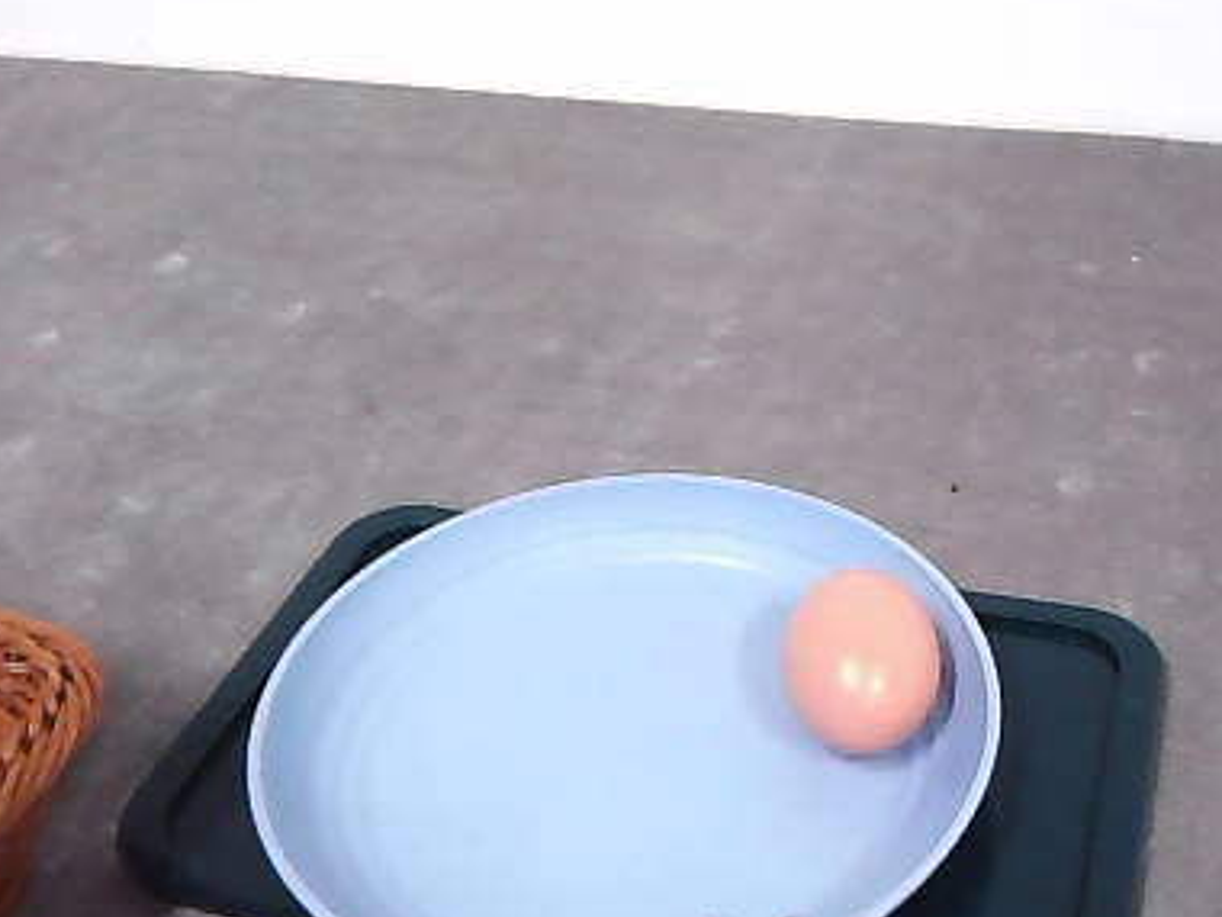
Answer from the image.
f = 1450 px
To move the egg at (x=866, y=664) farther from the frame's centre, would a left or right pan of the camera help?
left
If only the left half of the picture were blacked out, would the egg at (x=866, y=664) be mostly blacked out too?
no
